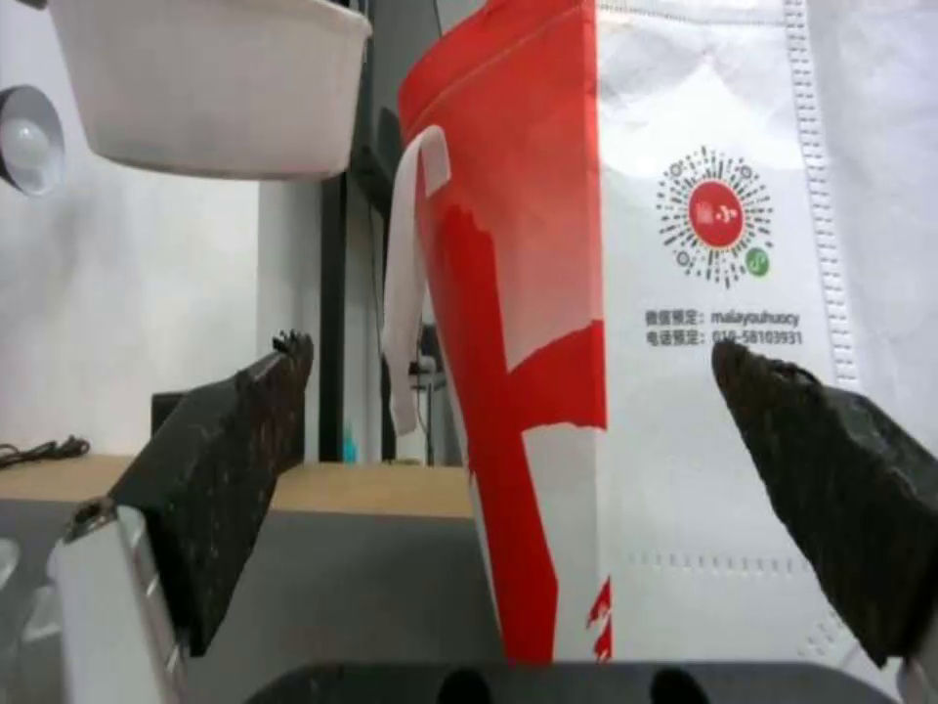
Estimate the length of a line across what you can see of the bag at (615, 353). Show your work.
True span ~ 21.8 cm
Opposite edges: (392, 378), (849, 327)
Span in the image = sqrt((849 - 392)**2 + (378 - 327)**2) = 460 px
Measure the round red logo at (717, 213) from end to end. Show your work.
True span ~ 2.2 cm
Opposite edges: (689, 216), (742, 212)
Span in the image = sqrt((742 - 689)**2 + (216 - 212)**2) = 53 px
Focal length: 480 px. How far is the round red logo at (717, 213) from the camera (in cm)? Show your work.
Depth = focal length * true span / span in the image = 480 * 2.2 / 53 = 19.9 cm
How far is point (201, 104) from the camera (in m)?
0.233
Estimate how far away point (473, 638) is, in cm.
33.9
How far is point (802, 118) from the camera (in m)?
0.201
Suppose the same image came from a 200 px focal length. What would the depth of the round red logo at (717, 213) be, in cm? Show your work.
Depth = focal length * true span / span in the image = 200 * 2.2 / 53 = 8.3 cm
